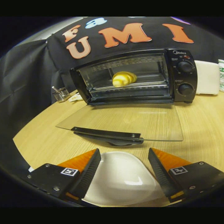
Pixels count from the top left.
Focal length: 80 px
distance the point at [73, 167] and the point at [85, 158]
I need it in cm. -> 2.8 centimetres
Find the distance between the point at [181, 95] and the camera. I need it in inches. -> 6.5 inches
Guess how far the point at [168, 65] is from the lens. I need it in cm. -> 13.6 centimetres
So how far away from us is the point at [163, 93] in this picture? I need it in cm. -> 21.4 centimetres
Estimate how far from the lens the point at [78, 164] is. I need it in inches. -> 3.5 inches
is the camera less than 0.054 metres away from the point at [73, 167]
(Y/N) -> N
